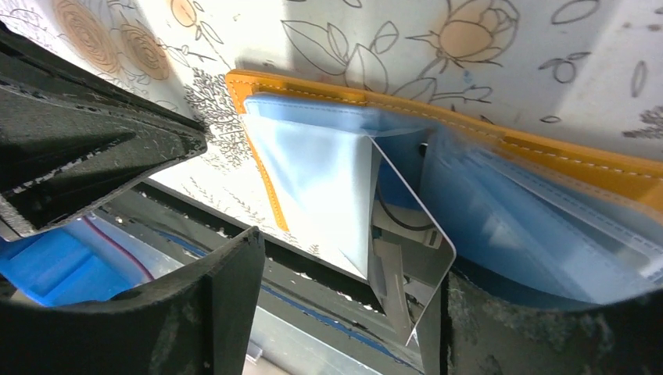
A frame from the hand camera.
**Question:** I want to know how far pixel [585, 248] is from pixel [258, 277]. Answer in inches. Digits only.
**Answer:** 4.3

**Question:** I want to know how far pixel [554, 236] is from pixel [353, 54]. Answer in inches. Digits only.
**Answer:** 3.1

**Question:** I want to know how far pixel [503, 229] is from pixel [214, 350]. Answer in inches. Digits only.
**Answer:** 3.3

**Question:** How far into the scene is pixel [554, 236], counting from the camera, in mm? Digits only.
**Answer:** 90

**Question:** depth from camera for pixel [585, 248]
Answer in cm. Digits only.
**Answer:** 8.8

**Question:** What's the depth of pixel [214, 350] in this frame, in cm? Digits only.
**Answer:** 8.8

